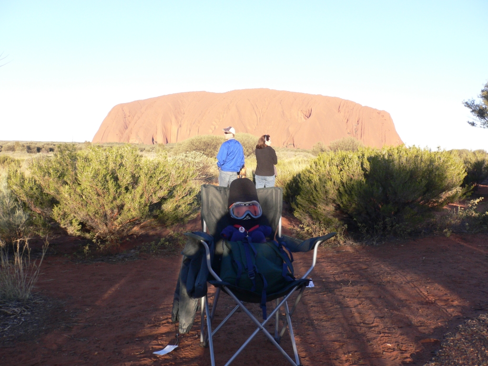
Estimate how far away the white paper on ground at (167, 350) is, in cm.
257.3
